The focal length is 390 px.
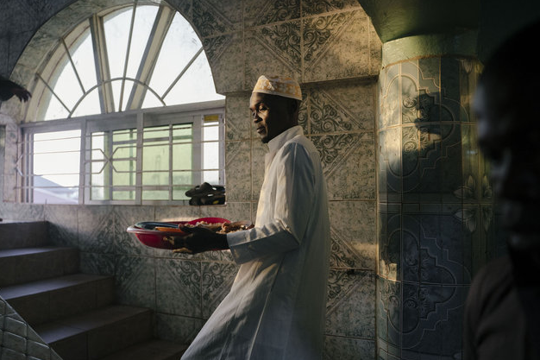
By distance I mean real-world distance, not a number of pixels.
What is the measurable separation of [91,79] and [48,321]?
2.89m

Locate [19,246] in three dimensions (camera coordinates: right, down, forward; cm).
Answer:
(-280, 74, 438)

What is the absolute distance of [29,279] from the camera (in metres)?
3.95

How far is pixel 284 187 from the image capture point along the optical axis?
5.62 feet

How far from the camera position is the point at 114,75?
4.74 metres

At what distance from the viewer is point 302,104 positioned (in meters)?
3.20

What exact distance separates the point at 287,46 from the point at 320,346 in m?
2.32

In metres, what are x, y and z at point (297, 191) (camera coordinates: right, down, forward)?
(0.12, 0.05, 1.70)

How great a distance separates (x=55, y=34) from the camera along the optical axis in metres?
4.84

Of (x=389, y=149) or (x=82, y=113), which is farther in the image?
(x=82, y=113)

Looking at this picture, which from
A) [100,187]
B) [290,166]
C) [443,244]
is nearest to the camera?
[290,166]

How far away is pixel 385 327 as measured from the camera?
254 cm

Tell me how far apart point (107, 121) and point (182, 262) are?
2.10 metres

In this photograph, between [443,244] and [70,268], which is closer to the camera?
[443,244]

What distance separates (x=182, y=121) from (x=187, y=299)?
6.00 feet

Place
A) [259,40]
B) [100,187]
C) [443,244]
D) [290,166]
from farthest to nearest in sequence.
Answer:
1. [100,187]
2. [259,40]
3. [443,244]
4. [290,166]

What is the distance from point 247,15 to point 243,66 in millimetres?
440

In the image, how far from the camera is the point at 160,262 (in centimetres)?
386

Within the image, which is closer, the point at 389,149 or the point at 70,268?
the point at 389,149

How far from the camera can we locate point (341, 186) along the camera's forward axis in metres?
3.05

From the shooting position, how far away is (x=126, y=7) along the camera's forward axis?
15.4 feet

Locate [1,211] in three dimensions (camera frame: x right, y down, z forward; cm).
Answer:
(-350, 42, 512)

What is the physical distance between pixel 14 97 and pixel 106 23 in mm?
1574
